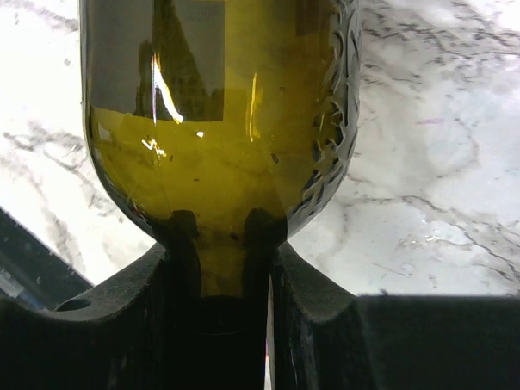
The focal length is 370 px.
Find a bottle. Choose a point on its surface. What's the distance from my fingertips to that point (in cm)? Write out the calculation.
Where the fingertips would meet: at (228, 233), depth: about 14.9 cm
Bottle: at (219, 54), depth: about 7.0 cm
Forward = object depth - fingertip depth = 7.0 - 14.9 = -7.9 cm
Right of the fingertips: about 0.1 cm
Down from the fingertips: about -4.4 cm
Straight-line distance = sqrt(forward^2 + right^2 + down^2) = sqrt((-7.9)^2 + 0.1^2 + (-4.4)^2) = 9.0 cm
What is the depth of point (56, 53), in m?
0.242
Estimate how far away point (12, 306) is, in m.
0.041
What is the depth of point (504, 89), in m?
0.158
